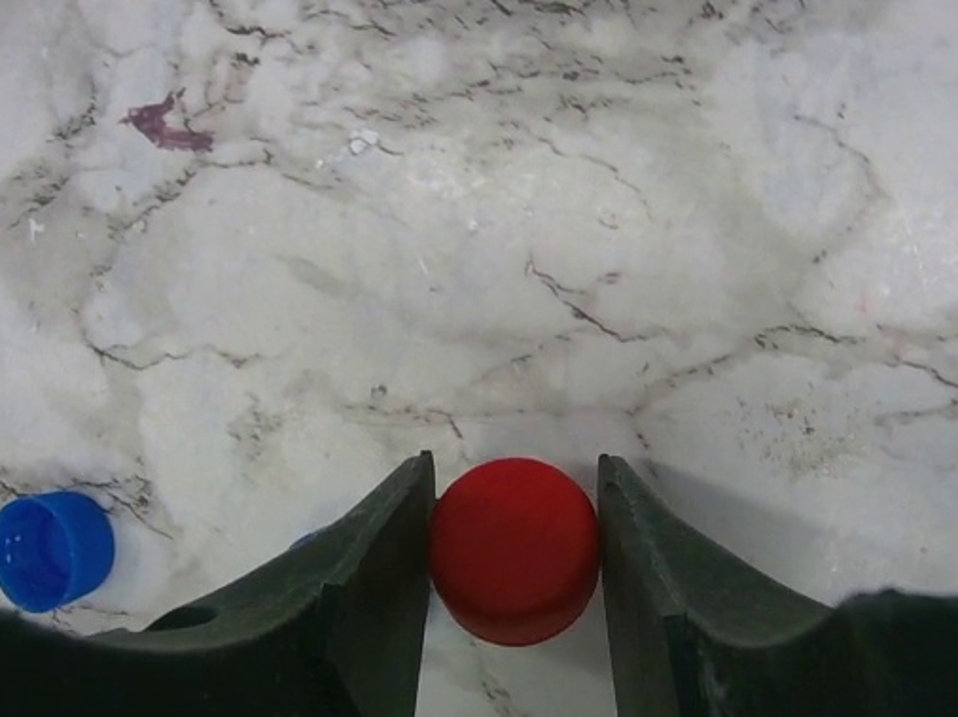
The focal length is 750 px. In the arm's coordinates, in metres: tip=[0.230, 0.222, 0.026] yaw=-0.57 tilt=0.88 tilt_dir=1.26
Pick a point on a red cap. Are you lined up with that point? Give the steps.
Red cap: pixel (514, 543)
Spot straight below the gripper: (514, 477)
Offset right in the picture ≈ 0.009 m
Offset up in the picture ≈ -0.007 m
Picture right, in the arm's axes = (cos(yaw), sin(yaw)) = (cos(-0.57), sin(-0.57)) = (0.842, -0.540)
Picture up, in the arm's axes = (-sin(yaw), cos(yaw)) = (0.540, 0.842)
Move = offset right · picture right + offset up · picture up = 0.009 · (0.842, -0.540) + (-0.007) · (0.540, 0.842) = (0.004, -0.011) m
Goal = tip + move = (0.230, 0.222) + (0.004, -0.011) = (0.234, 0.211) m
Length of the move = √(0.004² + (-0.011)²) = 0.012 m
Lined up (within 0.02 m)? 0.012 < 0.02, so yes
